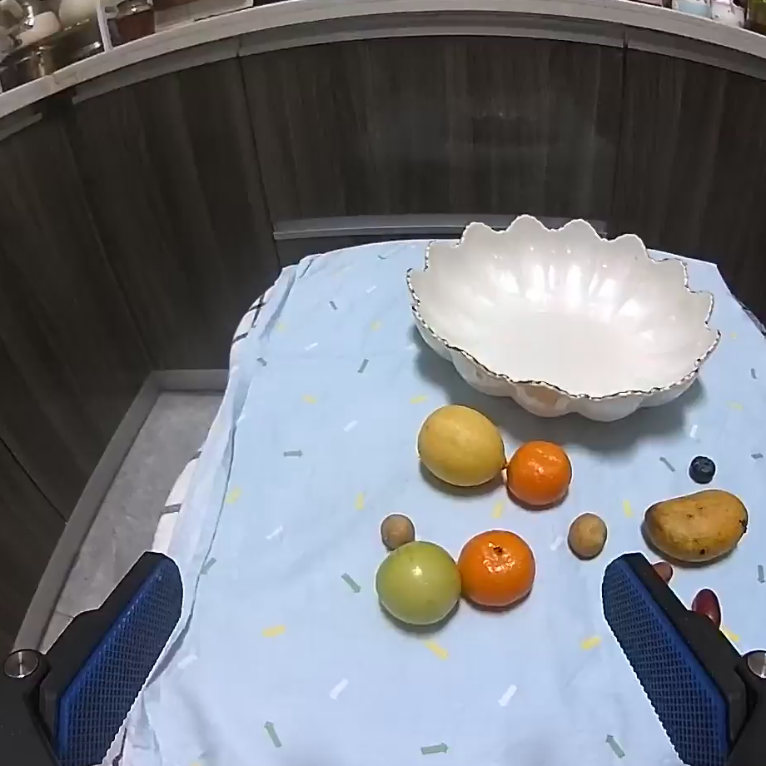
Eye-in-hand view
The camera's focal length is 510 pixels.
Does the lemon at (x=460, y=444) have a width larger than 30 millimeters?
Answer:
Yes
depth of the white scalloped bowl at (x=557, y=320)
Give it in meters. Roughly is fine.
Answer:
0.49 meters
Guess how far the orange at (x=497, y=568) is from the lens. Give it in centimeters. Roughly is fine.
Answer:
28 centimeters
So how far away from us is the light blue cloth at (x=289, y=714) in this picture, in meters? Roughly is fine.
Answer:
0.25 meters
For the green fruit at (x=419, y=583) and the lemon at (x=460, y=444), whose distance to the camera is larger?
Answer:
The lemon
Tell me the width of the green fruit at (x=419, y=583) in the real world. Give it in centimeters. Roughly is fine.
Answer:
5 centimeters
